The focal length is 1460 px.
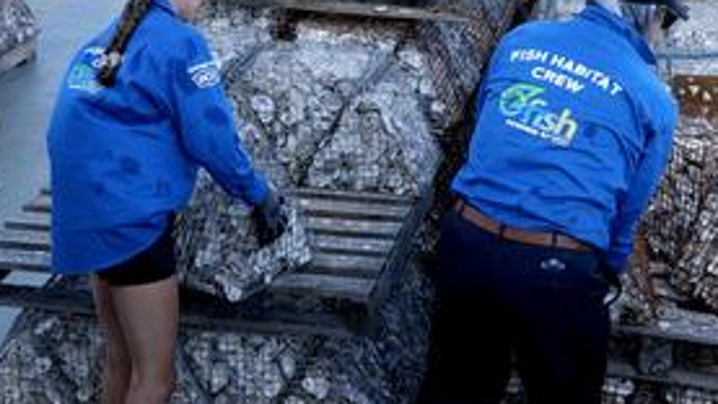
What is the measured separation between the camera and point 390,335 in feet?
18.3

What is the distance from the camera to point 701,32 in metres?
6.47

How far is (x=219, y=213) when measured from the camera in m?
4.77

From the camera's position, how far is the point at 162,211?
4.35 meters

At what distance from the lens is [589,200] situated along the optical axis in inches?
172

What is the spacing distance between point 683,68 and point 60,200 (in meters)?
2.85

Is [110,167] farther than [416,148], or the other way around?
[416,148]

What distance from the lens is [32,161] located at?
8.28 m

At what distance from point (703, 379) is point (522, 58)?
134cm

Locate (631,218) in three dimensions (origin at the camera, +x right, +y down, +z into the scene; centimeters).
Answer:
(84, 5, 455)

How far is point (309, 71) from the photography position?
576cm

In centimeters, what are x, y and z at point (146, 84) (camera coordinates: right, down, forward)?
(-62, -35, 423)

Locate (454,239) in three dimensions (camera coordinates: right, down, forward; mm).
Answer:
(291, 113, 4462)

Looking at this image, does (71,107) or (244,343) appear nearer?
(71,107)

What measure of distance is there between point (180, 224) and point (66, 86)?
2.14 feet

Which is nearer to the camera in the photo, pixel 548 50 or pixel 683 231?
pixel 548 50

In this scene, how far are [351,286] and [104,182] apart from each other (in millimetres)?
965

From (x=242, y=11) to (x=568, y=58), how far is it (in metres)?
2.34

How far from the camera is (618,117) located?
4.38 m

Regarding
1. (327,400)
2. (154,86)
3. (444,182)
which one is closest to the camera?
(154,86)

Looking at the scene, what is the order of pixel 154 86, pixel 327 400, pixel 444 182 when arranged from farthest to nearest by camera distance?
pixel 444 182 > pixel 327 400 > pixel 154 86

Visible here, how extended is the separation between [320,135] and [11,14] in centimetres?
455

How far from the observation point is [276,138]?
5.66m
